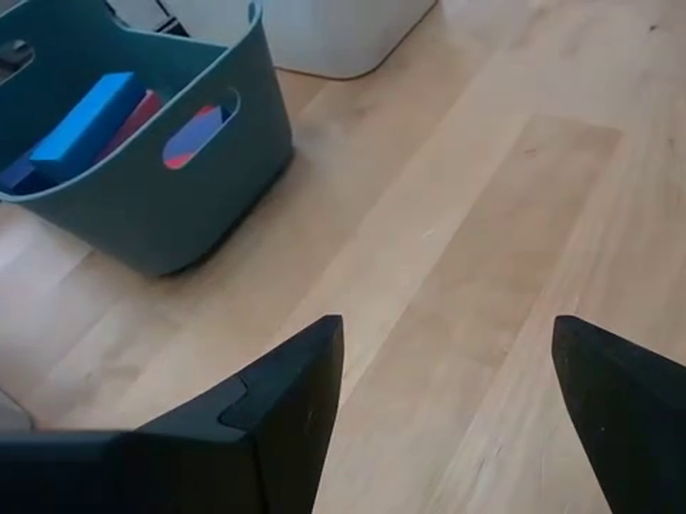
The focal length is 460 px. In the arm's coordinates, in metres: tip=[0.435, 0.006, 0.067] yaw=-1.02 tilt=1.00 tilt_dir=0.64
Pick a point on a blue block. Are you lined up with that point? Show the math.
Blue block: pixel (63, 156)
Going straight down, the gripper lands at: (461, 435)
Gap right in the image ≈ -0.195 m
Gap up in the image ≈ 0.141 m
Image right, in the arm's axes = (cos(yaw), sin(yaw)) = (cos(-1.02), sin(-1.02)) = (0.523, -0.852)
Image up, in the arm's axes = (-sin(yaw), cos(yaw)) = (0.852, 0.523)
Move = gap right × image right + gap up × image up = -0.195 × (0.523, -0.852) + 0.141 × (0.852, 0.523) = (0.018, 0.240) m
New position = tip + move = (0.435, 0.006) + (0.018, 0.240) = (0.453, 0.246) m
Length of the move = √(0.018² + 0.240²) = 0.241 m
Lined up (within 0.02 m)? 0.241 ≥ 0.02, so no
